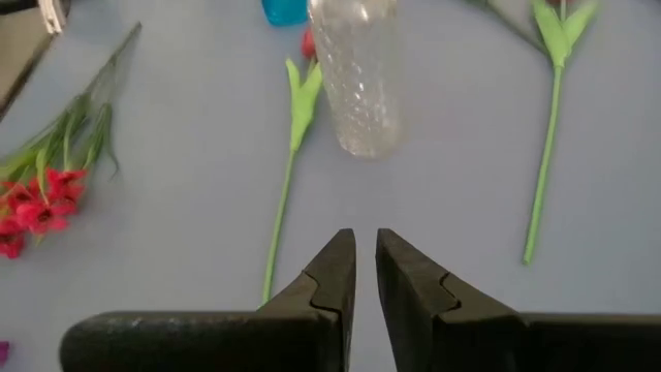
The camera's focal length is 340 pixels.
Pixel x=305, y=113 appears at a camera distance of 29 centimetres.
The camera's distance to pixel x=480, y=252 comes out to 21 centimetres.
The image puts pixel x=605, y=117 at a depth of 25 centimetres.
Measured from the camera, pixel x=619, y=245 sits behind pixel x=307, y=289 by 13 centimetres.
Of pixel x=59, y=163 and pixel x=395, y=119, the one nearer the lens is pixel x=395, y=119.
